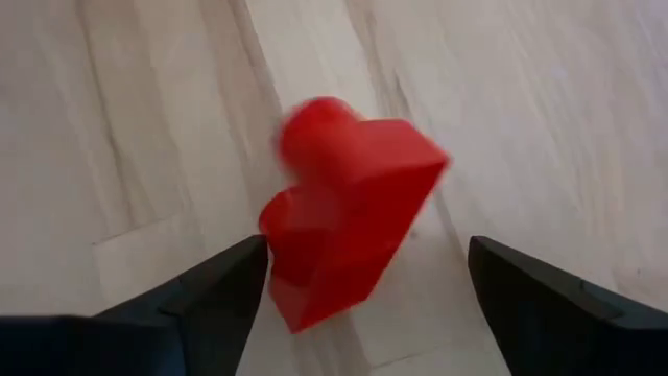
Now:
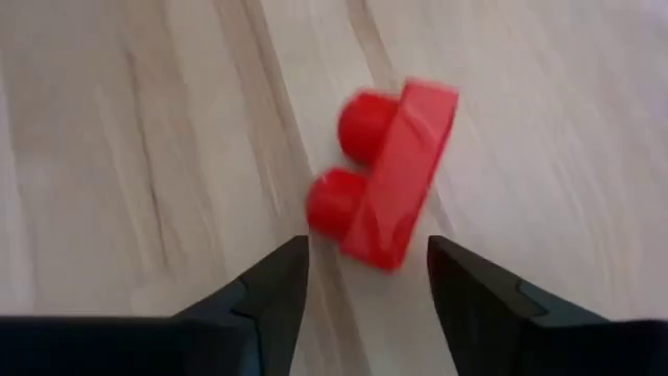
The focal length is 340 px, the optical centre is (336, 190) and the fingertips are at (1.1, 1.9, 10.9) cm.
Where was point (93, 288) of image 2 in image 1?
[53, 249]
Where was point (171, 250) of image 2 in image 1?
[136, 199]
